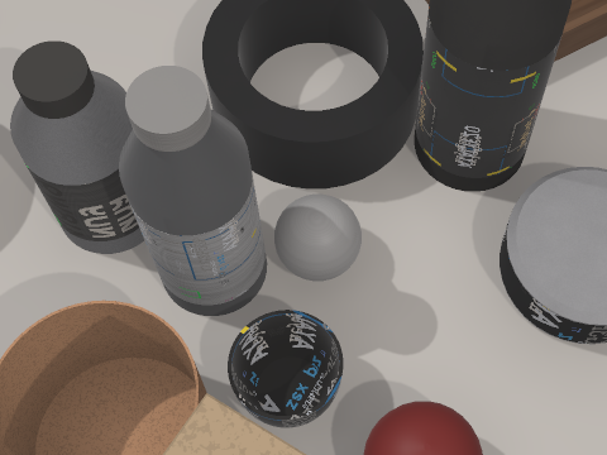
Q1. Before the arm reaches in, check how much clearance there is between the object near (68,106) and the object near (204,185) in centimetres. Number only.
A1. 1.1

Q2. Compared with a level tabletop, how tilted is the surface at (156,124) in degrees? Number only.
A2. 0

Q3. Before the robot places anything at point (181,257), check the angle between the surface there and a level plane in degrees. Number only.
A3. 90

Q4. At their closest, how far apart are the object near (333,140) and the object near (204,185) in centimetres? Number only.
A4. 3.0

